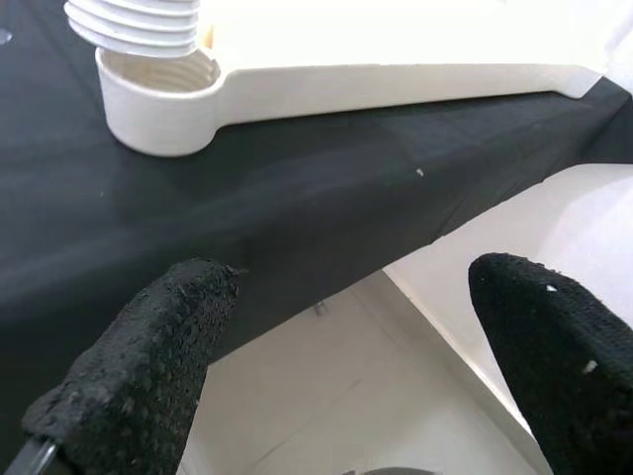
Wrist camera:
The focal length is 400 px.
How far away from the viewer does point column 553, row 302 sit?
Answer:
2.9 inches
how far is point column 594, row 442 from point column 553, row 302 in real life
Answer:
0.9 inches
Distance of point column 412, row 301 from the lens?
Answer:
39.6 inches
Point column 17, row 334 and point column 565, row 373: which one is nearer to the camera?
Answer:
point column 565, row 373
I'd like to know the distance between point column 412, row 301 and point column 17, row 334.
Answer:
36.8 inches
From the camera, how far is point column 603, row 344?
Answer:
2.4 inches
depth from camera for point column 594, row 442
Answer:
2.4 inches
